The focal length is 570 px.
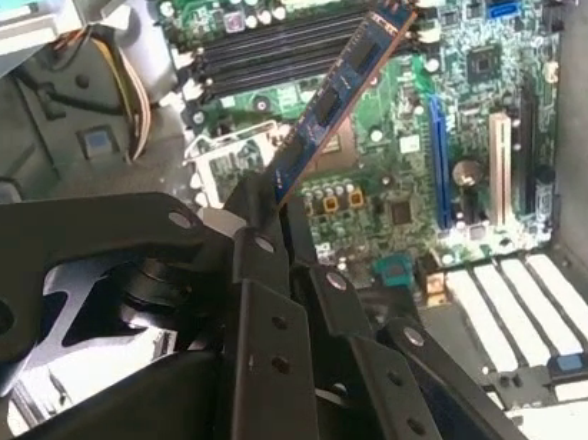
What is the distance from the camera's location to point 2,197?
249 millimetres

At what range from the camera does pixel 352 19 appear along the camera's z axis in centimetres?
35.0

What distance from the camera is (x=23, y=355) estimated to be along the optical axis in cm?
6.6

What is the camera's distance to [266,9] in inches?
13.61

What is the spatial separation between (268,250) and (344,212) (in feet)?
1.01

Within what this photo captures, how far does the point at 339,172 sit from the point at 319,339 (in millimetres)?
311

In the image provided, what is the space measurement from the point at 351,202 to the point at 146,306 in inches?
12.48

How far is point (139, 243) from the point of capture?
9.6 cm

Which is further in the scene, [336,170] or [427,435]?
[336,170]

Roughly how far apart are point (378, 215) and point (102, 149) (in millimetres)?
207

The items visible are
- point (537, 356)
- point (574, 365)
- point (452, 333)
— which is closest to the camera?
point (574, 365)

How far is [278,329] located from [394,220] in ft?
1.15

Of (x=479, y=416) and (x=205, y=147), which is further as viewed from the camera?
(x=205, y=147)

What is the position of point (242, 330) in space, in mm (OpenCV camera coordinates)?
(-8, 16, 84)

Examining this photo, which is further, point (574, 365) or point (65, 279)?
point (574, 365)

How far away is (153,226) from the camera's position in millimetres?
102

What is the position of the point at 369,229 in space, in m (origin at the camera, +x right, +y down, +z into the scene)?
(0.057, 0.007, 0.434)

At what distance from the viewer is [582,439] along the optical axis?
23.56 inches

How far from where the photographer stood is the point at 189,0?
34.3cm

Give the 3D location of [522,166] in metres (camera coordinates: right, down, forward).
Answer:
(0.161, -0.038, 0.413)

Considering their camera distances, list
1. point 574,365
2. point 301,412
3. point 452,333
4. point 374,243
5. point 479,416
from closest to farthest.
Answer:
point 301,412, point 479,416, point 574,365, point 452,333, point 374,243

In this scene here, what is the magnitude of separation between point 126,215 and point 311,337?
4.1cm

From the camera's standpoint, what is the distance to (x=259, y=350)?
0.08m
